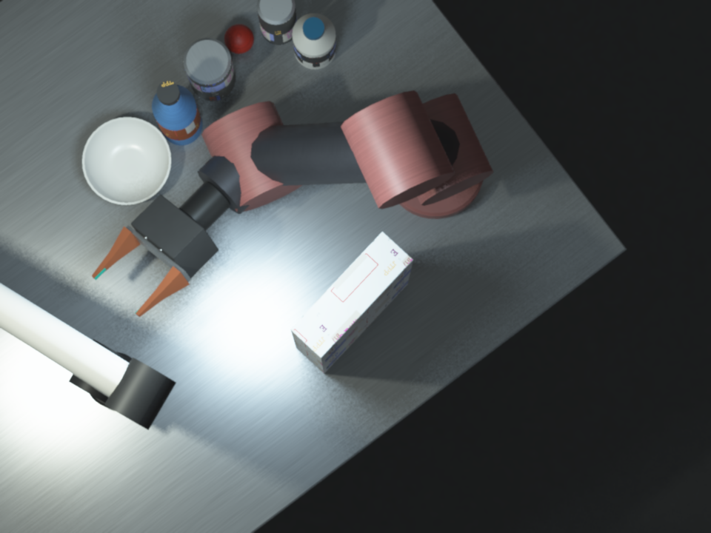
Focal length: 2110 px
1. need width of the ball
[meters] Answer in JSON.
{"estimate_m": 0.04}
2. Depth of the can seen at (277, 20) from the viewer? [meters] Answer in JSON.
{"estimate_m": 2.91}
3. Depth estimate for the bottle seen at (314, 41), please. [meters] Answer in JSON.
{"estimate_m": 2.93}
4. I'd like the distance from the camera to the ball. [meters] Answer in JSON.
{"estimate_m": 3.01}
